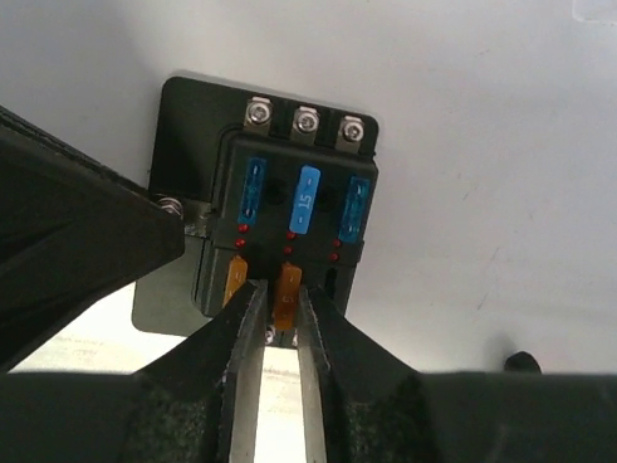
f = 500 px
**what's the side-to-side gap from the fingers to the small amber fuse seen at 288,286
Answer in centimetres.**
0.5cm to the right

